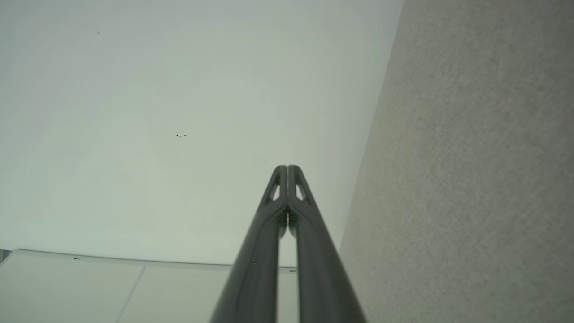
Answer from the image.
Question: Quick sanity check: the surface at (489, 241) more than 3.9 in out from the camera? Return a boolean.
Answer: true

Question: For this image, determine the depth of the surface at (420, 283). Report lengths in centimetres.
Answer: The depth is 22.3 cm.

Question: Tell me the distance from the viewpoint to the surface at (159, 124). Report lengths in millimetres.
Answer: About 637 mm.

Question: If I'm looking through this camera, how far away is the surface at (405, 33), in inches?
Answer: 10.4 in, roughly.

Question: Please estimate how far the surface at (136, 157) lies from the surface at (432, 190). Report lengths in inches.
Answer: Straight line: 30.0 in.

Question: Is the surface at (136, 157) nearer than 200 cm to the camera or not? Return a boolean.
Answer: true

